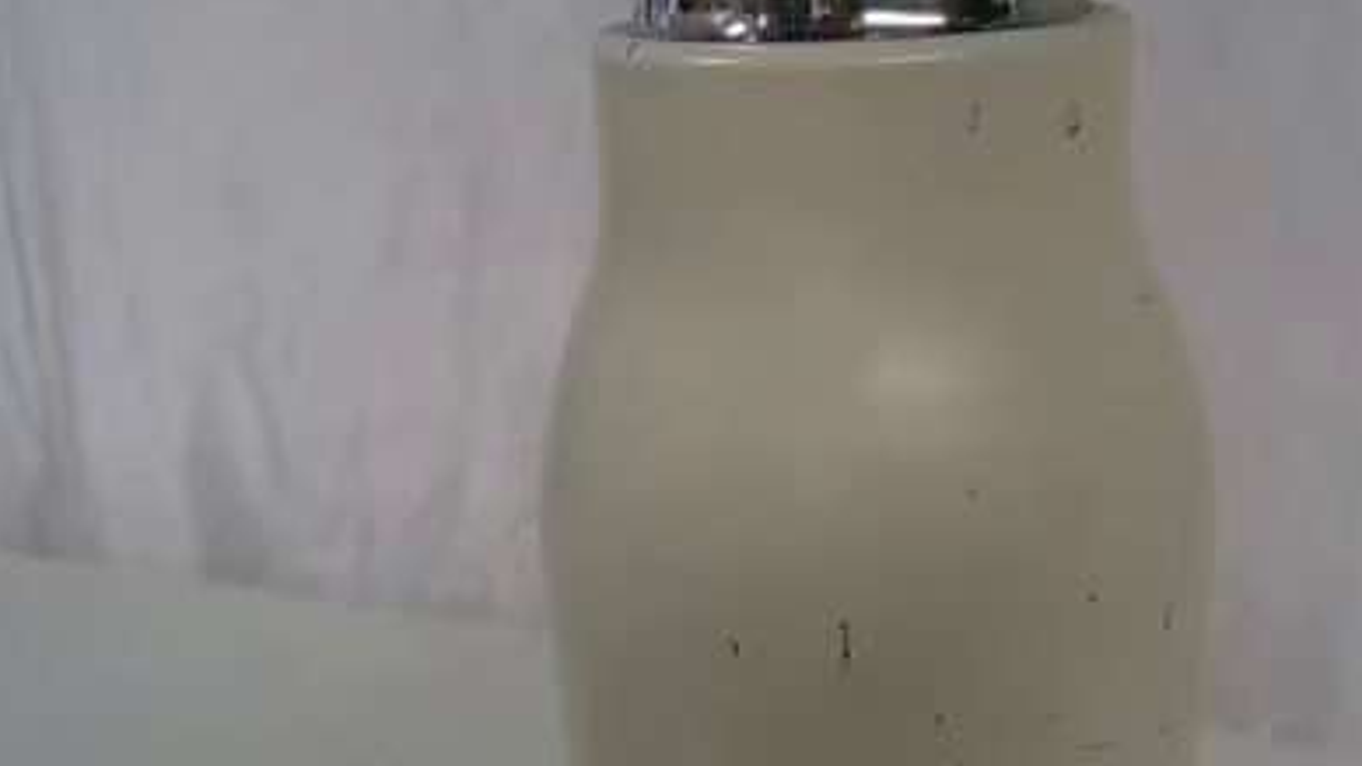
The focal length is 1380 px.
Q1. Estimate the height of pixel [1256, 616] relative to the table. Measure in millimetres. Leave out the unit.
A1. 26

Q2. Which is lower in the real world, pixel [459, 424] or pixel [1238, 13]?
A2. pixel [459, 424]

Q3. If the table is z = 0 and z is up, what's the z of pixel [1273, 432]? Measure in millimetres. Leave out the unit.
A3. 104

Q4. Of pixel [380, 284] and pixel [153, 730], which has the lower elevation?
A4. pixel [153, 730]

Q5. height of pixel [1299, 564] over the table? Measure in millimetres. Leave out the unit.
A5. 51

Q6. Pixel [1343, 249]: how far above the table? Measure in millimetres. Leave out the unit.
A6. 177

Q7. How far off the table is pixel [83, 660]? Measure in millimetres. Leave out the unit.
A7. 0

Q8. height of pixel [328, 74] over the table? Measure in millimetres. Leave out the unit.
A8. 235

